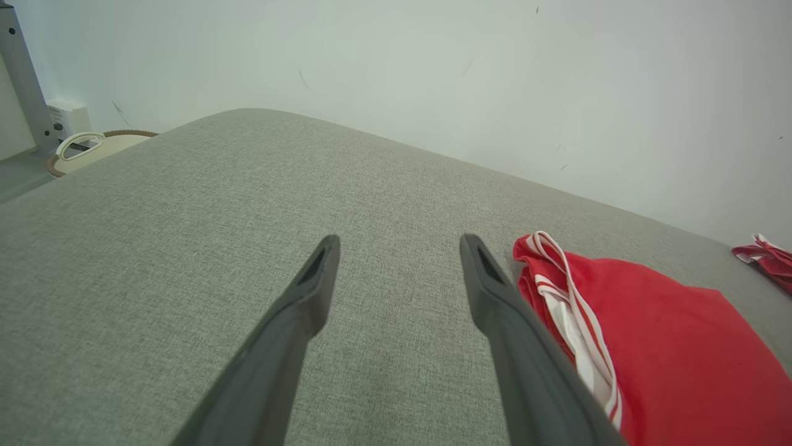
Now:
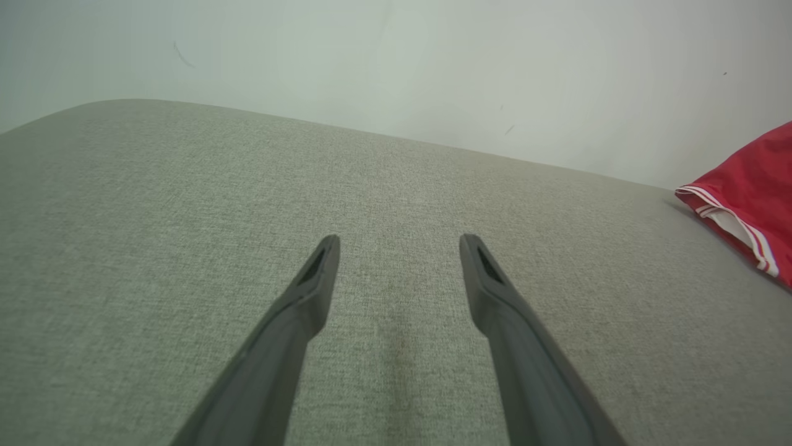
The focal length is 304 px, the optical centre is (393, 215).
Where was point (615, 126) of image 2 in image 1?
[667, 175]
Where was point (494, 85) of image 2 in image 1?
[554, 127]
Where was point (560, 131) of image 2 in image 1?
[613, 174]
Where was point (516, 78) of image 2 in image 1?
[575, 123]
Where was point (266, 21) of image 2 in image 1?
[372, 60]
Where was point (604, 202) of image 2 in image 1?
[640, 235]
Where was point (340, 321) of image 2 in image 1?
[434, 269]
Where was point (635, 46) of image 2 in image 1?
[690, 104]
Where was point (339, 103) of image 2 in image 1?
[418, 128]
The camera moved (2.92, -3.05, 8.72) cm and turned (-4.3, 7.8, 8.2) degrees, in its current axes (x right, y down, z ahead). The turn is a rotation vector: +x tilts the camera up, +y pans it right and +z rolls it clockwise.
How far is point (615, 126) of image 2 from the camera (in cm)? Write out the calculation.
Same point in image 1: (667, 175)
Lens distortion: too large to triangulate
Estimated depth ≈ 55.7 cm
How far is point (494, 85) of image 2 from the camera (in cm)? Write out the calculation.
Same point in image 1: (554, 127)
Lens distortion: small
With the camera's turn undone = (554, 127) rotated by (4.3, -7.8, -8.2) degrees = (493, 89)
Parallax in y = 89 − 85 = 4 px, too small to triangulate
Estimated depth ≈ 49.9 cm
